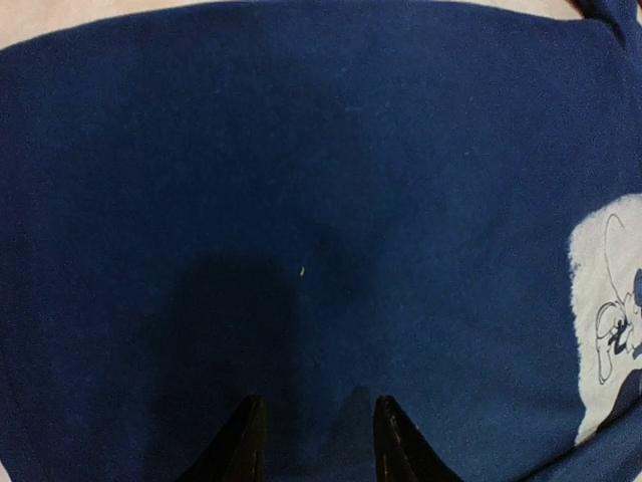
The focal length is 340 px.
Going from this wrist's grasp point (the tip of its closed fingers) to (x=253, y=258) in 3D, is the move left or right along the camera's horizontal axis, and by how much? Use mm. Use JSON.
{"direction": "left", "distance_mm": 21}

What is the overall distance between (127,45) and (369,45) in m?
0.096

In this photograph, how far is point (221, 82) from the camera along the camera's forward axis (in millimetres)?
109

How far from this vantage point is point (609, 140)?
152 mm

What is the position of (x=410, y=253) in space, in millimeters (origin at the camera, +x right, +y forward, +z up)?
(32, 116, -6)

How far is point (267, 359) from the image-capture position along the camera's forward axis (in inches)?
4.04

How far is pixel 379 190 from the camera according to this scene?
11.6 centimetres

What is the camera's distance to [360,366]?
108 mm

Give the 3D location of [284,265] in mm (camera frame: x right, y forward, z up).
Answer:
(-11, 107, -9)

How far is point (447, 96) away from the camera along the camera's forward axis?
127 millimetres

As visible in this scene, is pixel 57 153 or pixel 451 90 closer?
pixel 57 153

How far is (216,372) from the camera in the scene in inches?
3.90

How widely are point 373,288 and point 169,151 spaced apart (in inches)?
3.23

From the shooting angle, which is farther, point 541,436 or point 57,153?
point 541,436

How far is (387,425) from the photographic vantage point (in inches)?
2.97

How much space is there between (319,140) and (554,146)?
120 millimetres

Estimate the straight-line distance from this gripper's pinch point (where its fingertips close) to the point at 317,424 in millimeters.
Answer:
15

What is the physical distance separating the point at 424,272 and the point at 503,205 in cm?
4.8

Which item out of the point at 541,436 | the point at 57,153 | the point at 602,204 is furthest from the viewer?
the point at 602,204

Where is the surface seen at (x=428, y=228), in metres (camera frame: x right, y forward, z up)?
(0.040, 0.118, 0.003)

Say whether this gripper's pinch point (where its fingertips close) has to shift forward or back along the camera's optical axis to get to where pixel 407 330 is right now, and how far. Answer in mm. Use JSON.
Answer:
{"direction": "forward", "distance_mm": 20}

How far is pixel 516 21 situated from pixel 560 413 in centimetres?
21.1

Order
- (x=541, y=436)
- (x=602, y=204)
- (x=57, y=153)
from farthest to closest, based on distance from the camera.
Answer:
1. (x=602, y=204)
2. (x=541, y=436)
3. (x=57, y=153)

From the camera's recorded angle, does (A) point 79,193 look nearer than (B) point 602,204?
Yes

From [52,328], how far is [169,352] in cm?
4.4

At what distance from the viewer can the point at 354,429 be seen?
0.105m

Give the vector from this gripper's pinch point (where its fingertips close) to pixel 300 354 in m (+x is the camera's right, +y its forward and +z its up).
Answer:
(-0.006, 0.012, 0.015)
